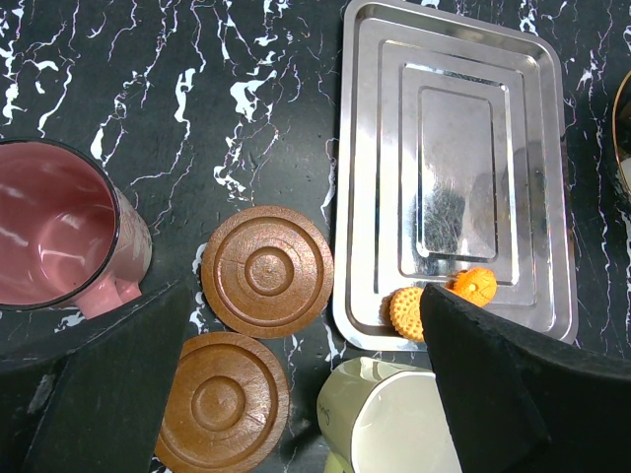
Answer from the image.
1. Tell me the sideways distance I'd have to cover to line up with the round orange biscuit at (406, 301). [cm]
Estimate: 8.7 centimetres right.
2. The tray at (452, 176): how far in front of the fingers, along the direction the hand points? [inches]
About 8.5 inches along the axis.
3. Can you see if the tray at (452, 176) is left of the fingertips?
No
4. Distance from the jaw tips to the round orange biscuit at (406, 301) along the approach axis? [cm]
About 9.4 centimetres along the axis.
